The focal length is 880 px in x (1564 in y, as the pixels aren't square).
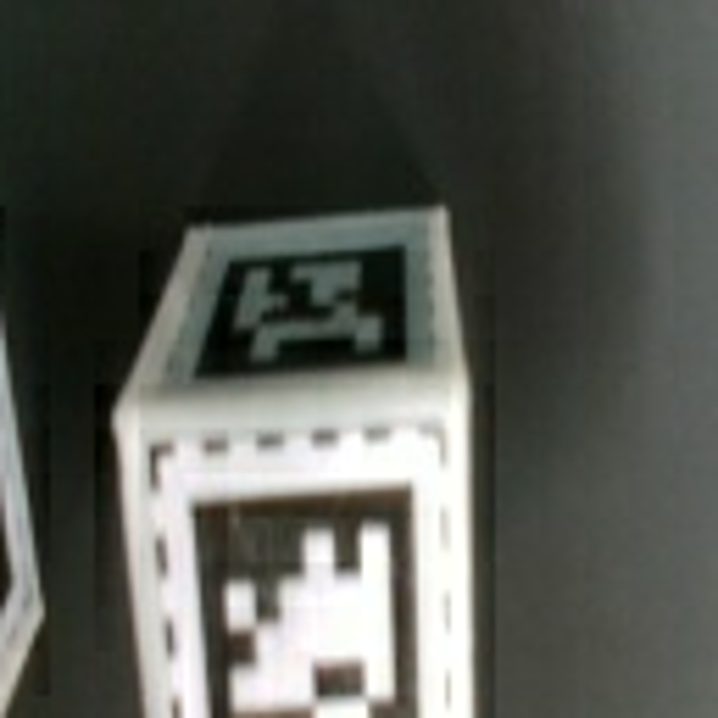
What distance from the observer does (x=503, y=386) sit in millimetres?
108

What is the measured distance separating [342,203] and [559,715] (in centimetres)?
5.0

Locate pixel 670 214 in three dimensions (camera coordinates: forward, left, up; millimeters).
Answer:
(103, -37, 10)

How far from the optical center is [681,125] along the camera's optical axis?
101 millimetres

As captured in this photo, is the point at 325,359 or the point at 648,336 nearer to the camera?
the point at 325,359

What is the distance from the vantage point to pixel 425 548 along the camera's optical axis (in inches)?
3.12

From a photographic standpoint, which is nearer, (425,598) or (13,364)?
(425,598)

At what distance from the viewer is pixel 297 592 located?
0.081 meters

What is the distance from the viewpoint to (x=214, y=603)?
81 mm

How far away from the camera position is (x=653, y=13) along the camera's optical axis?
99mm

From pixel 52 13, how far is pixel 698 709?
0.095m

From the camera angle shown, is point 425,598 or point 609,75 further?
point 609,75

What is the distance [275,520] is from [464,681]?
0.020 m

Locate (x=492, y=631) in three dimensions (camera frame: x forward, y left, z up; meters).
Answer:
(0.115, -0.018, -0.020)

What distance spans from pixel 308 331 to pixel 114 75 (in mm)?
32

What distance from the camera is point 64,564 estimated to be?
115 mm

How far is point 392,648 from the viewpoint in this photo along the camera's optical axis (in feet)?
0.267

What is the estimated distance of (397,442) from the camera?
0.077m

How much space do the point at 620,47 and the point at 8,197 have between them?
71 mm

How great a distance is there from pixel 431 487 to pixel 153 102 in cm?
4.5

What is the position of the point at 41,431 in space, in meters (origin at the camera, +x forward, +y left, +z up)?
(0.112, 0.039, -0.005)
